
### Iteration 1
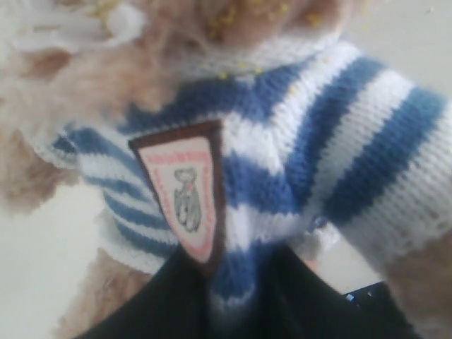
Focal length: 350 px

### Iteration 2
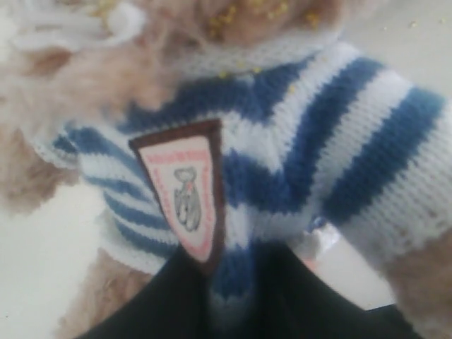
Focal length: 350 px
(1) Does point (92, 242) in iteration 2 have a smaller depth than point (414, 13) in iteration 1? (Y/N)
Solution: N
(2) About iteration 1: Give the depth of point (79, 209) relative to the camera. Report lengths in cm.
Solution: 29.8
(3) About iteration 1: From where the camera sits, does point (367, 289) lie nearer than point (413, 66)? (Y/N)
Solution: N
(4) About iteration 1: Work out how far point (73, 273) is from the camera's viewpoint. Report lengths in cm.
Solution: 32.9
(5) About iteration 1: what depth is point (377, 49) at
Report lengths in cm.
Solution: 22.7
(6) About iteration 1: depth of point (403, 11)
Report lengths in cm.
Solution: 21.7
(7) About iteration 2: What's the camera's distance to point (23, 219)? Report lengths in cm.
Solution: 32.4
